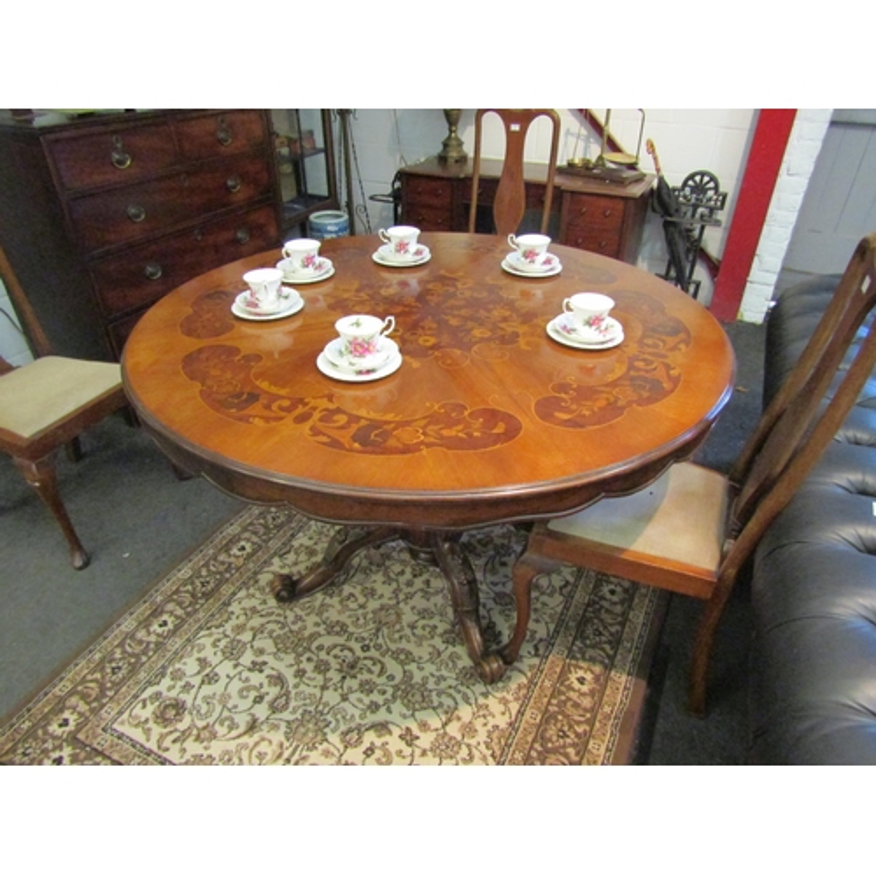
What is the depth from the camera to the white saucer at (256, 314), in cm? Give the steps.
Opposite edges: (230, 308), (304, 301)
True size across the line of sight: about 16.7 cm
Size in pixels = sqrt((304 - 230)^2 + (308 - 301)^2) = 74 px
Focal length: about 590 px
Distance from the camera = focal length * true size / size in pixels = 590 * 16.7 / 74 = 133.1 cm
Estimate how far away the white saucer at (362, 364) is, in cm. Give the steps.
Opposite edges: (321, 355), (399, 354)
True size across the line of sight: about 14.7 cm
Size in pixels = sqrt((399 - 321)^2 + (355 - 354)^2) = 78 px
Distance from the camera = focal length * true size / size in pixels = 590 * 14.7 / 78 = 111.2 cm
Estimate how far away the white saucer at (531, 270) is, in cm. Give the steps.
Opposite edges: (500, 265), (562, 266)
True size across the line of sight: about 16.7 cm
Size in pixels = sqrt((562 - 500)^2 + (266 - 265)^2) = 62 px
Distance from the camera = focal length * true size / size in pixels = 590 * 16.7 / 62 = 158.9 cm
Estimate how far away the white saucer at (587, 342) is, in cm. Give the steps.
Opposite edges: (545, 330), (624, 336)
True size across the line of sight: about 16.4 cm
Size in pixels = sqrt((624 - 545)^2 + (336 - 330)^2) = 79 px
Distance from the camera = focal length * true size / size in pixels = 590 * 16.4 / 79 = 122.5 cm
